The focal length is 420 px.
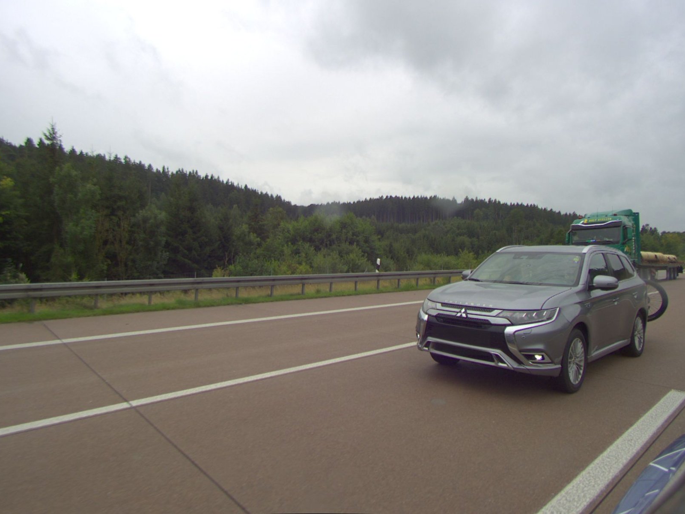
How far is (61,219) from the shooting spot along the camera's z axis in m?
35.9

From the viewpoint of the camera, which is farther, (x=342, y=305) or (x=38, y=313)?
(x=342, y=305)

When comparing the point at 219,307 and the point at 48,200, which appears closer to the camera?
the point at 219,307

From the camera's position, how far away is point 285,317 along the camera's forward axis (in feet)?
31.9

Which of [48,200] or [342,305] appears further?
[48,200]

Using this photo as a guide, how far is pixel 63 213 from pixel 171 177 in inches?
765

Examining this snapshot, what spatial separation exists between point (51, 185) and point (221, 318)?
1392 inches

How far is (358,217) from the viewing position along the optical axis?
147 ft

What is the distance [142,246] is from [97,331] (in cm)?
3518

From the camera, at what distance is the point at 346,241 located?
42.0 meters

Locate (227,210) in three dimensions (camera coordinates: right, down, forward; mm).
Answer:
(-15475, -6002, 56013)

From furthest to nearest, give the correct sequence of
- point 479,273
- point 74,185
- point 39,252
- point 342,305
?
point 39,252 → point 74,185 → point 342,305 → point 479,273

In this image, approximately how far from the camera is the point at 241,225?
50.5 meters

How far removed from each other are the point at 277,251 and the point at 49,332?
34528 millimetres

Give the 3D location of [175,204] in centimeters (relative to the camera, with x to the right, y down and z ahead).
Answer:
(-2000, -595, 4971)

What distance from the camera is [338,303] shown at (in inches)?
496

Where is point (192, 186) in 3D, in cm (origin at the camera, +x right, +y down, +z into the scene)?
(-1820, -822, 5051)

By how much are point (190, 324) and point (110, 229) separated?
130ft

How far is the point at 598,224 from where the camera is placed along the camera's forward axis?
2225 centimetres

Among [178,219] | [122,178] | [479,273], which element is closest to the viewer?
[479,273]

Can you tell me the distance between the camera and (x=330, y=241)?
140 ft

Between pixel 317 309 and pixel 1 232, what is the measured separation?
4243 cm

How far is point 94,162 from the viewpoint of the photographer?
137 feet
